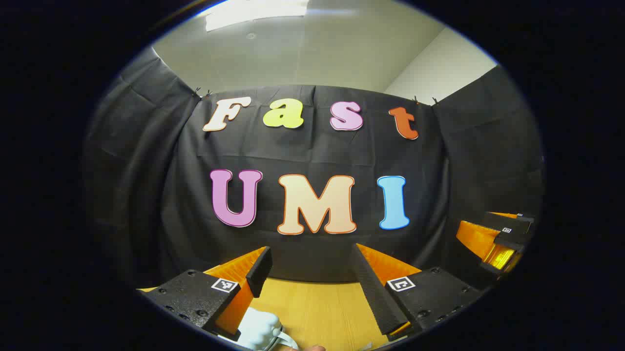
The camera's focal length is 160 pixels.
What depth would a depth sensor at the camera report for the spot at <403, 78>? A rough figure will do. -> 143 centimeters
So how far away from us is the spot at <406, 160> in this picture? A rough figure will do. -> 70 centimeters
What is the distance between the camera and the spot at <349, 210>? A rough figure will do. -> 63 centimeters
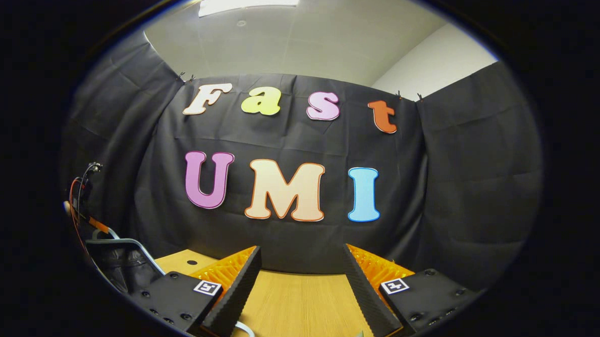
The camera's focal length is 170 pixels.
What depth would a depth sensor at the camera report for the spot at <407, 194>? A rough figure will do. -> 81 centimeters
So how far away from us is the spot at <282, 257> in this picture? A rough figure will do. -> 66 centimeters
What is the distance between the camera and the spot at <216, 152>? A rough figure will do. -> 75 centimeters
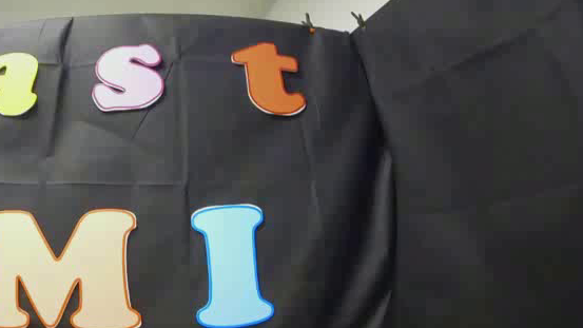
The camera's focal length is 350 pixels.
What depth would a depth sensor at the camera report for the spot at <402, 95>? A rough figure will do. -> 105 centimeters
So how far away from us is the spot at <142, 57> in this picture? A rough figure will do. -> 86 centimeters
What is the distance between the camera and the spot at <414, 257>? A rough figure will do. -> 91 centimeters
